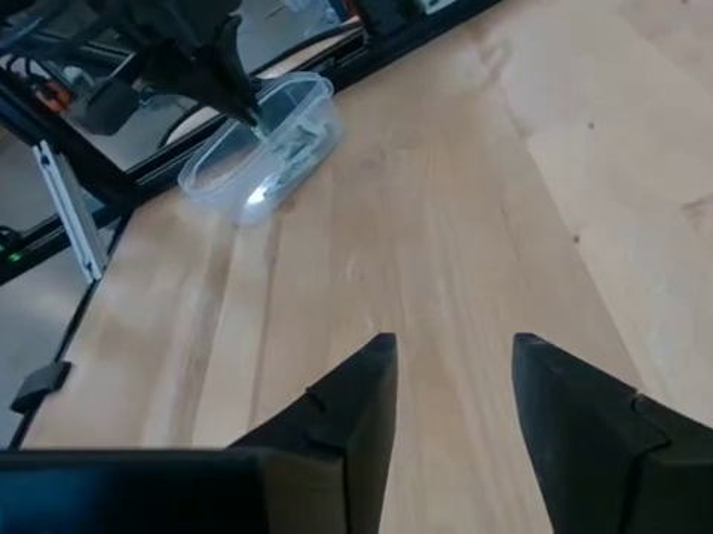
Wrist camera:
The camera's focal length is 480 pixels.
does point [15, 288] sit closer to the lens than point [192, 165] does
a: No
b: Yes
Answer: a
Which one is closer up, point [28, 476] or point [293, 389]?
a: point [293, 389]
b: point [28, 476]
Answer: b
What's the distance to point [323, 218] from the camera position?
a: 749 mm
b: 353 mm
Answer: b
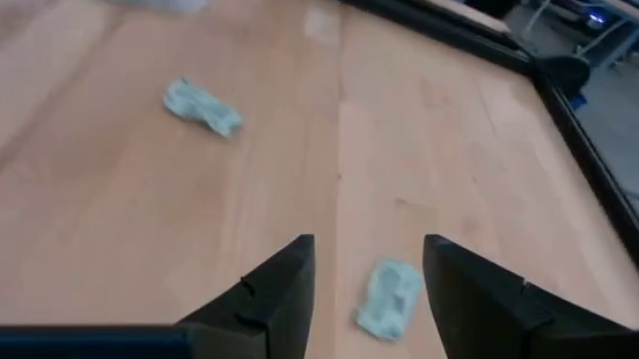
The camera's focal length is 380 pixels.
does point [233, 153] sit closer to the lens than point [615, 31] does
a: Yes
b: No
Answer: a
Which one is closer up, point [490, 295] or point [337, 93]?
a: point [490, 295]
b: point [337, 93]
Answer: a
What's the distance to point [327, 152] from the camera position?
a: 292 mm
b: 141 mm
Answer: a
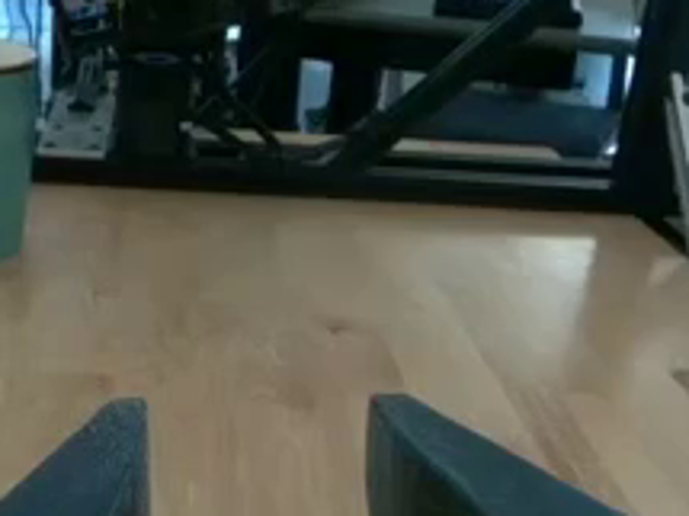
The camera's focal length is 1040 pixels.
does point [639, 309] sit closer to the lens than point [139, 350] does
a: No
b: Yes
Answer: a
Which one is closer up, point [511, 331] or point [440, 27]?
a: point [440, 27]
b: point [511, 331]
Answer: b
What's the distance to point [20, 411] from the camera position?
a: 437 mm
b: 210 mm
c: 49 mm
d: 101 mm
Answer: a
